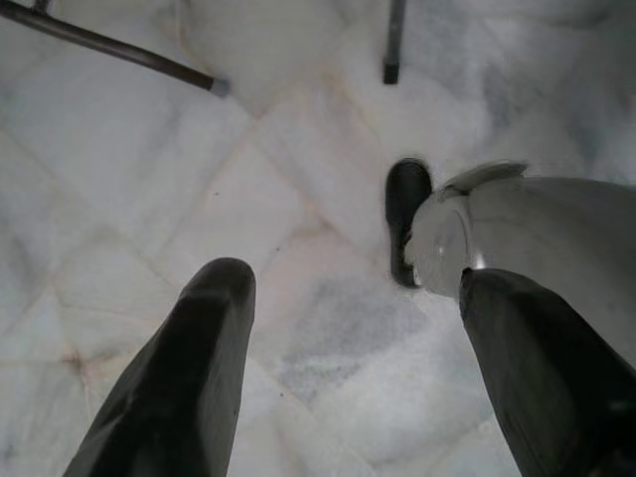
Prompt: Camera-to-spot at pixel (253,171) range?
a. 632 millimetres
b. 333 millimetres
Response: a

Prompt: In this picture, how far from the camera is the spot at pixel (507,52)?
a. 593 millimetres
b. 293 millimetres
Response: a

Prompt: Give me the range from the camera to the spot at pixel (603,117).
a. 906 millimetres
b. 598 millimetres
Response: b

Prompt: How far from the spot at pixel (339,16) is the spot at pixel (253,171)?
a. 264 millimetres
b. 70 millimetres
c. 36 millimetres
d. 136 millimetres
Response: a

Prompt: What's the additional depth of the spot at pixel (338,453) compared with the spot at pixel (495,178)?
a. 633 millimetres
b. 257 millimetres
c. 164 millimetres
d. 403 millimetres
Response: d

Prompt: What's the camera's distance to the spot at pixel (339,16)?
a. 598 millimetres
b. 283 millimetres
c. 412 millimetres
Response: a

